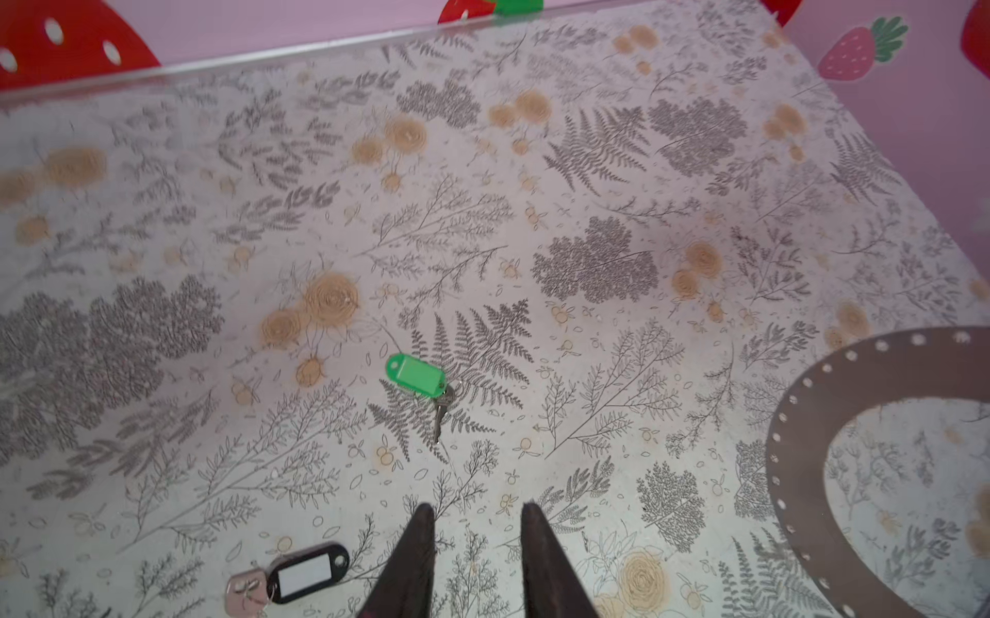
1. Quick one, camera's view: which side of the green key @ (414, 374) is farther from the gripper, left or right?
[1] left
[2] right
[1] left
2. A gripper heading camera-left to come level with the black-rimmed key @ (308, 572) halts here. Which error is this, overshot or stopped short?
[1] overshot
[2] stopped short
[2] stopped short
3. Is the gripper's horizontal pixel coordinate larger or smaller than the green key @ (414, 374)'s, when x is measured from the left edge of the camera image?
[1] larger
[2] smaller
[1] larger
